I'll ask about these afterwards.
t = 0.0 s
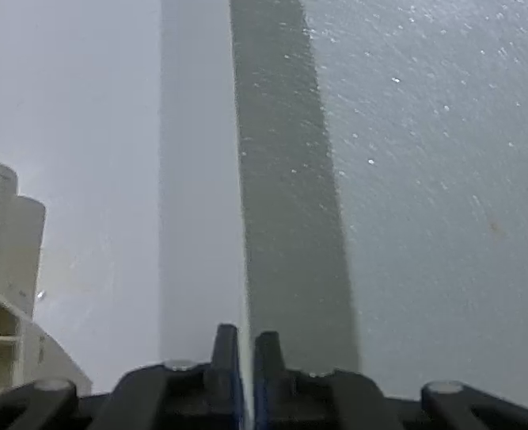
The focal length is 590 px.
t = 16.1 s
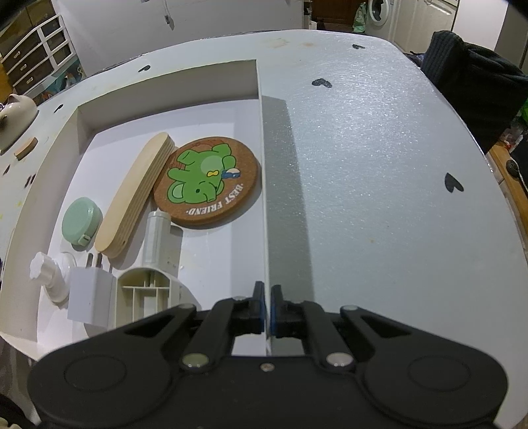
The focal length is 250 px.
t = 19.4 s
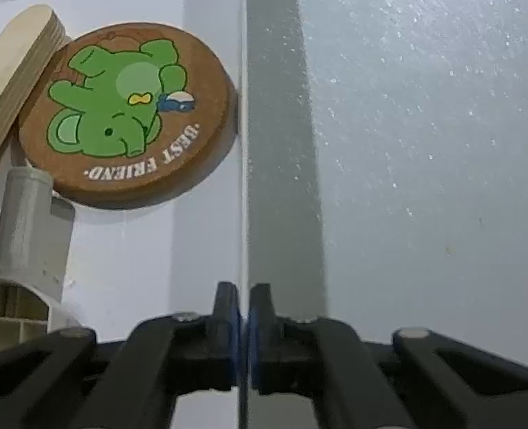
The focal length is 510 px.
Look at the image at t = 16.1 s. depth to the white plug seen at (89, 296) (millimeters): 145
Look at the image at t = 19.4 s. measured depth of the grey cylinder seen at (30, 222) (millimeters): 178
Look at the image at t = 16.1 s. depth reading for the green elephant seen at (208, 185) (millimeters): 201
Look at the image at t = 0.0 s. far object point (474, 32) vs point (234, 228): point (474, 32)
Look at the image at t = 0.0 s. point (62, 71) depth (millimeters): 225
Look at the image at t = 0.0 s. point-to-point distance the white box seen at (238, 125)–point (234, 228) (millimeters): 41
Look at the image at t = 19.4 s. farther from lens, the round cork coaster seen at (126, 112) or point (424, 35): point (424, 35)
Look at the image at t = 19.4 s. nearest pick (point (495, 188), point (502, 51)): point (495, 188)
